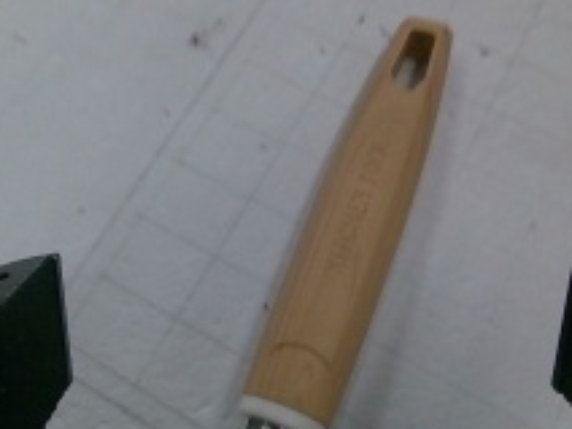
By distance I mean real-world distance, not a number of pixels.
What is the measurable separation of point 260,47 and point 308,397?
0.364 feet

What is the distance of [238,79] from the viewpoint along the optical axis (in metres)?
0.181

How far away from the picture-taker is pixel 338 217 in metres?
0.145

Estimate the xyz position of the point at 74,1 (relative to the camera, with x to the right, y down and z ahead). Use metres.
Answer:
(-0.070, -0.070, 0.193)

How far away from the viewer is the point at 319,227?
0.474 feet

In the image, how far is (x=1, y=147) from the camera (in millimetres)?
171

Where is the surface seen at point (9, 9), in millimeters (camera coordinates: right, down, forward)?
(-91, -67, 191)

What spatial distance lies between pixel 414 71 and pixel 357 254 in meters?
0.061

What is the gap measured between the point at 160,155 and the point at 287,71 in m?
0.047

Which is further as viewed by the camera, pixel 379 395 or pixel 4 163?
pixel 4 163

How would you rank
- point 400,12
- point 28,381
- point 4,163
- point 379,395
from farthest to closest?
point 400,12 > point 4,163 > point 379,395 > point 28,381

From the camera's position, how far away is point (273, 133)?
0.174 metres

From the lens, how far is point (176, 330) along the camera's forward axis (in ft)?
0.492

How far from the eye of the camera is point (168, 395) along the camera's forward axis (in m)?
0.143

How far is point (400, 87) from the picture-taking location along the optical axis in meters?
0.163

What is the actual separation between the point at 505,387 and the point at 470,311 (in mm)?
20
